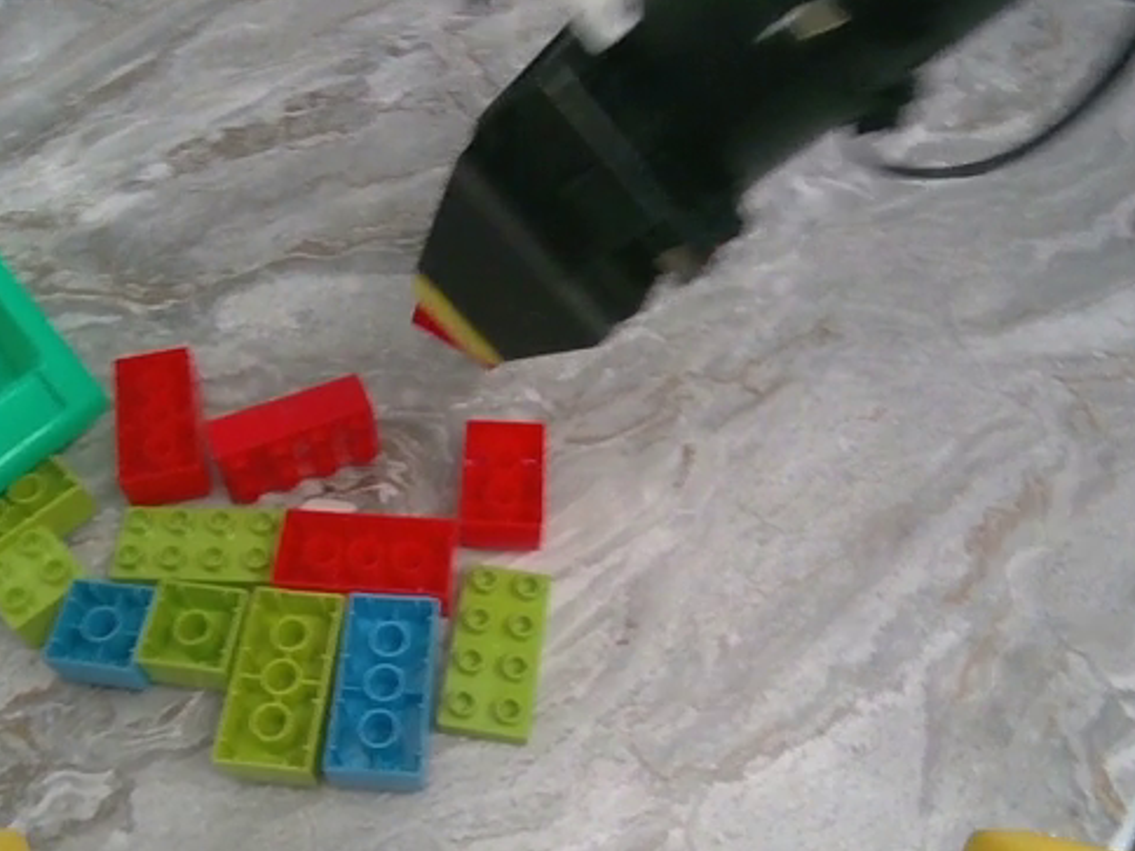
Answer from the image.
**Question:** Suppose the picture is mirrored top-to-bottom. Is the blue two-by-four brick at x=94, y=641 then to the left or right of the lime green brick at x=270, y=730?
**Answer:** left

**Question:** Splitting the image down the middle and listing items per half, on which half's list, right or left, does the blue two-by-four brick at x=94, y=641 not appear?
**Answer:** right

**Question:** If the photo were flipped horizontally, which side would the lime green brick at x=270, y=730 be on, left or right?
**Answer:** right

